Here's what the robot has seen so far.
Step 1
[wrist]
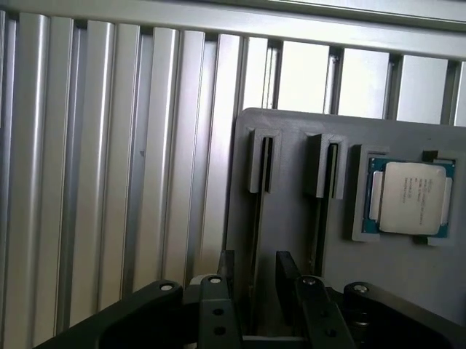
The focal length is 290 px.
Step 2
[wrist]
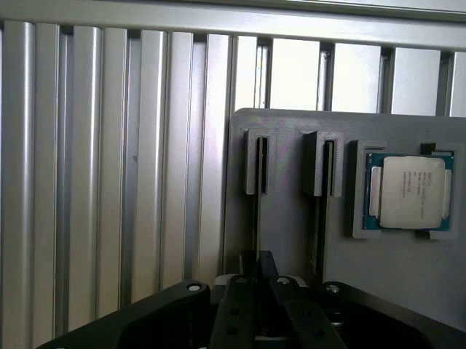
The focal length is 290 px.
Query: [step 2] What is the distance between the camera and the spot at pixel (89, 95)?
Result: 17.5 cm
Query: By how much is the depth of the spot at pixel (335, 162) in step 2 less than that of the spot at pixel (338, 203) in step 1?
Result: 2.8 cm
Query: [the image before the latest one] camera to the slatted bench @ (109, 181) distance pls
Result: 18.1 cm
